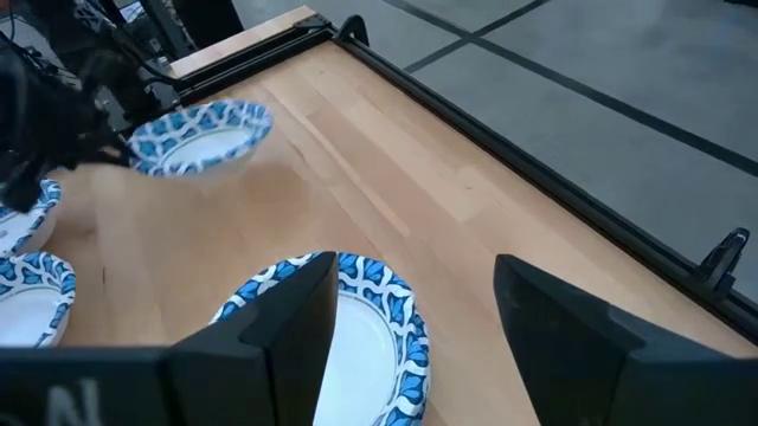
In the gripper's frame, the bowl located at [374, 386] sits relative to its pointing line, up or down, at 18.8 centimeters down.
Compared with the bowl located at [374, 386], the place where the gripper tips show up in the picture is higher.
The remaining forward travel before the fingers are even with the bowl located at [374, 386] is 14.9 centimeters.
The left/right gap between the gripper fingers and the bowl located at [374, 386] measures 1.3 centimeters left.
